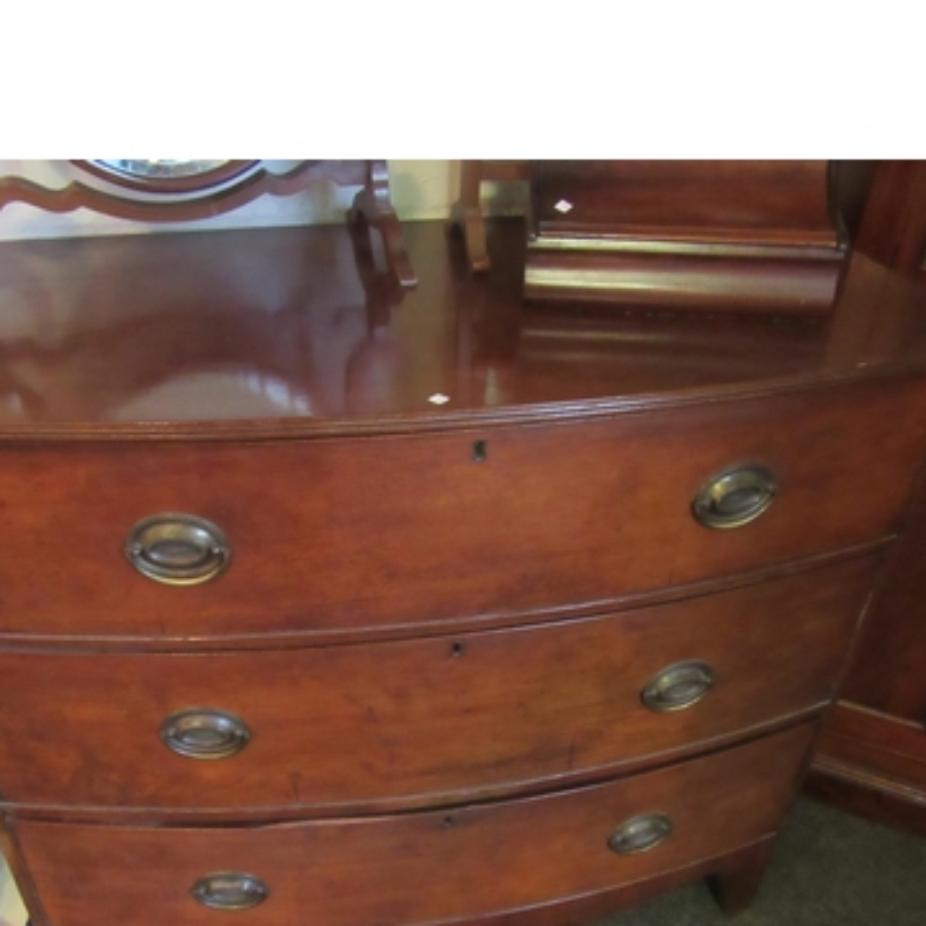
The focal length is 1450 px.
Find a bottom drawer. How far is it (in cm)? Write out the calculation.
Location: (407, 855)
Edges: (45, 901), (785, 808)
Apparent size = √((785 - 45)² + (901 - 808)²) = 746 px
Real size ≈ 90.4 cm
Depth = focal length × real size / apparent size = 1450 × 90.4 / 746 = 175.7 cm
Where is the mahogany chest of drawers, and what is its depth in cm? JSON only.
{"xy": [374, 585], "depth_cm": 144.6}
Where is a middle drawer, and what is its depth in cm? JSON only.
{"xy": [407, 706], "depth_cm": 156.0}
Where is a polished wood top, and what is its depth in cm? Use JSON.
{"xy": [322, 345], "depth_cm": 144.0}
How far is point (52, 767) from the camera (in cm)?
158.6
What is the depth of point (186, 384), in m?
1.37
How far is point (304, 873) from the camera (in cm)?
171.5
